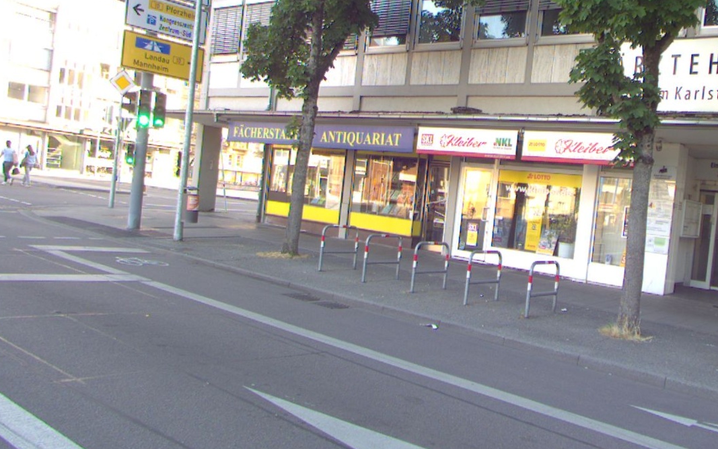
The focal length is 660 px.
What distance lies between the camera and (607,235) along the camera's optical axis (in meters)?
13.7

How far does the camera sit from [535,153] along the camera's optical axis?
12738 millimetres

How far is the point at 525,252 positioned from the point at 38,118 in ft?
176

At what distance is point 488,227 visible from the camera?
15346 millimetres

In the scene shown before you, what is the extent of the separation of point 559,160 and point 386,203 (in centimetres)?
702

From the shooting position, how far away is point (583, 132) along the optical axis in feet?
39.5

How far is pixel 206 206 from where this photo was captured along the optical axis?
23.7 m

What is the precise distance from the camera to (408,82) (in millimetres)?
17133

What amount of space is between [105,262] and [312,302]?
12.1 feet

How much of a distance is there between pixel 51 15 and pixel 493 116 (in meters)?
53.1

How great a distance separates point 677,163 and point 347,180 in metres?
9.06

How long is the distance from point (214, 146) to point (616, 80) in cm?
1744

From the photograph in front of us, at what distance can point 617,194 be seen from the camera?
1360cm

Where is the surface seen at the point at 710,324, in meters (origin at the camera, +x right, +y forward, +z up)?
(5.58, 9.89, -1.54)

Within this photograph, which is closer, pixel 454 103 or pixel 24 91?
pixel 454 103

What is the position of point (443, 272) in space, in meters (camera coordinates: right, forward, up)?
(1.71, 13.28, -0.94)

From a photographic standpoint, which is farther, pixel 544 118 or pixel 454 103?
pixel 454 103

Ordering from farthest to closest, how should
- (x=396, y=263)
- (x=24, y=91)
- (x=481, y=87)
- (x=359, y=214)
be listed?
(x=24, y=91)
(x=359, y=214)
(x=481, y=87)
(x=396, y=263)

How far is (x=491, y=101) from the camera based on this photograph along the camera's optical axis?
15378mm

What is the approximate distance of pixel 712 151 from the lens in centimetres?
1229

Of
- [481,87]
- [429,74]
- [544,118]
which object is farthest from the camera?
[429,74]

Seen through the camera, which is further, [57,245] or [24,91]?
[24,91]

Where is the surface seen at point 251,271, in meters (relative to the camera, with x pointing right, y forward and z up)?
(-1.77, 11.63, -0.76)
